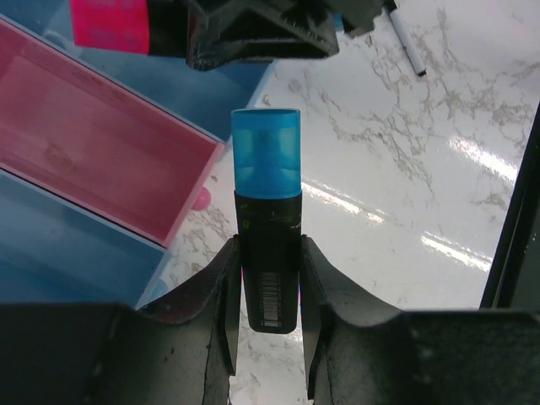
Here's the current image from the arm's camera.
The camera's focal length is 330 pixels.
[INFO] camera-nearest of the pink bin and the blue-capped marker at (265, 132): blue-capped marker
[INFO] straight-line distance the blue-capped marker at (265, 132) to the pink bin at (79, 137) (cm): 20
